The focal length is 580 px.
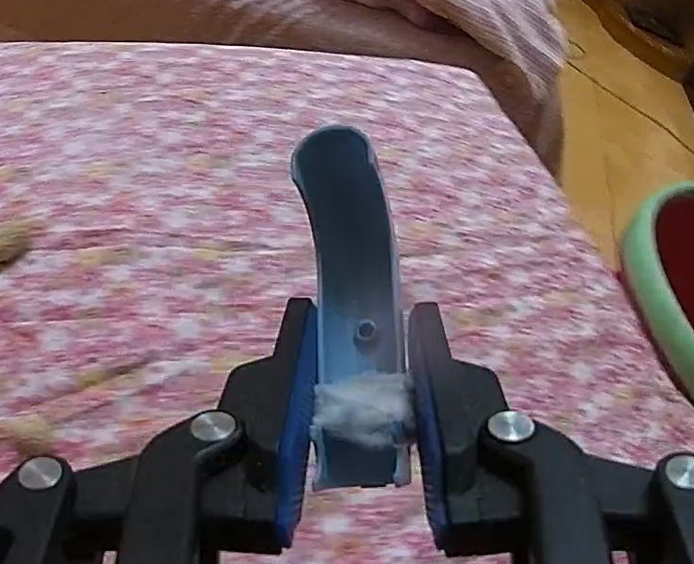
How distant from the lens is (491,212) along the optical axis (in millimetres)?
353

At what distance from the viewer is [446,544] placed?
0.075m

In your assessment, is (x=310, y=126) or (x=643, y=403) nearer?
(x=643, y=403)

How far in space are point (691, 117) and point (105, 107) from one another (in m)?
2.257

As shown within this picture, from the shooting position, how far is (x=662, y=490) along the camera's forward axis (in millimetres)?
68

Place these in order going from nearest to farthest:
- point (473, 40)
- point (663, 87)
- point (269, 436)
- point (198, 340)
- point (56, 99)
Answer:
point (269, 436)
point (198, 340)
point (56, 99)
point (473, 40)
point (663, 87)

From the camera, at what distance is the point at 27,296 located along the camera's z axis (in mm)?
241

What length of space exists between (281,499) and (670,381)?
0.286 m

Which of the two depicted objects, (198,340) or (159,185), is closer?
(198,340)

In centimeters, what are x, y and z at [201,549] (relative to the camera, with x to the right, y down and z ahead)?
(-1.8, 3.4, 6.6)

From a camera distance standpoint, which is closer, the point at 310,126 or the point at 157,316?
the point at 157,316

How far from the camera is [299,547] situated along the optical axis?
205 mm

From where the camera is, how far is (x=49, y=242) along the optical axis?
264 mm

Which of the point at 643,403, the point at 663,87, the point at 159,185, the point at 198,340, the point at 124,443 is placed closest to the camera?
the point at 124,443

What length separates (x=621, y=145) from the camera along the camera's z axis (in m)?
1.625

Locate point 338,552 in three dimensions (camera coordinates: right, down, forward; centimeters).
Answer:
(-0.4, 10.5, 20.6)

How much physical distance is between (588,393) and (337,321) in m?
0.208

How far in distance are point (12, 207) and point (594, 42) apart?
2444 millimetres

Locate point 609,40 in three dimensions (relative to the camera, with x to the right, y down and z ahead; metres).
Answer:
(1.188, -1.040, 2.235)

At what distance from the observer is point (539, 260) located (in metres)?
0.333

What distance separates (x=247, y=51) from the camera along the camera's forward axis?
41.4cm

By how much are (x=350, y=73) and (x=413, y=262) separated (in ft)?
0.630
